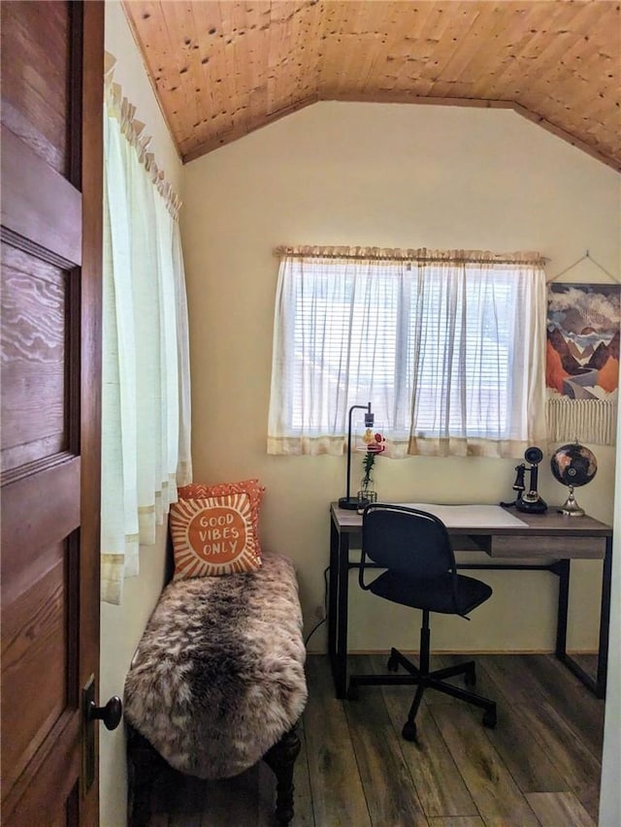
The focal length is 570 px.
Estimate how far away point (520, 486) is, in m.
3.02
